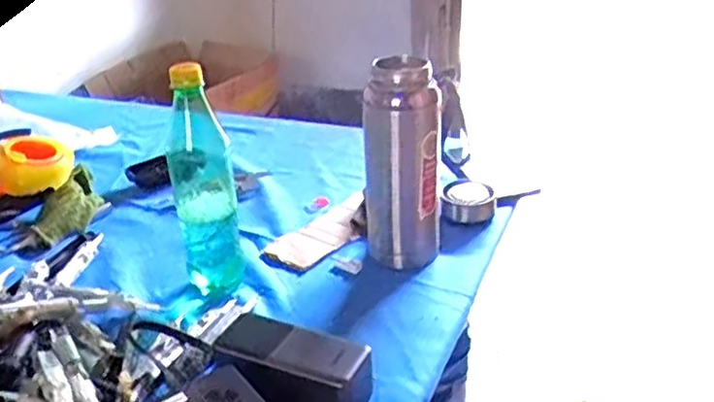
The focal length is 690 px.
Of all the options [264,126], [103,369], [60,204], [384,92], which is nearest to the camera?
[103,369]

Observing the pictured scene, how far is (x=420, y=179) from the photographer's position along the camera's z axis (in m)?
0.714

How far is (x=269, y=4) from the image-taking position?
213.4 cm

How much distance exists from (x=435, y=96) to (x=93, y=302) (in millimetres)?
395

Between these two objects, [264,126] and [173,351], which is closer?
[173,351]

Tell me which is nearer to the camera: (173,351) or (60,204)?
(173,351)

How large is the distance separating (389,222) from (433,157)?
9.0cm

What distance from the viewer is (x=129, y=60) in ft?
6.102

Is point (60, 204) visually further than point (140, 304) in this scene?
Yes

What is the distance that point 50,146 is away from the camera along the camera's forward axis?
37.93 inches

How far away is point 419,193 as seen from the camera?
72.0 cm

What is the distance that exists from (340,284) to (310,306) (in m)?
0.045

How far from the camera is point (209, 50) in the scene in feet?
6.841

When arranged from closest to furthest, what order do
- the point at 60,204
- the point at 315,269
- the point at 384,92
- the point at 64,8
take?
the point at 384,92, the point at 315,269, the point at 60,204, the point at 64,8

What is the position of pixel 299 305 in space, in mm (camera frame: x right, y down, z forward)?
(-59, 106, 705)

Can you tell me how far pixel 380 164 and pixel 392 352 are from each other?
0.653 ft

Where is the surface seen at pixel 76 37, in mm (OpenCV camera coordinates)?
(-677, -394, 1666)

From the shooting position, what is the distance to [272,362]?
1.834ft

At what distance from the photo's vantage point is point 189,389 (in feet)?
1.753

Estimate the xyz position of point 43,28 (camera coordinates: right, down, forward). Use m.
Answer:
(-0.730, -0.401, 1.609)

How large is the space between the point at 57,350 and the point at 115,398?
0.080 m

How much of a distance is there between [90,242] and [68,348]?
0.229 meters

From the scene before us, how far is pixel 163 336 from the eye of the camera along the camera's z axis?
634 millimetres
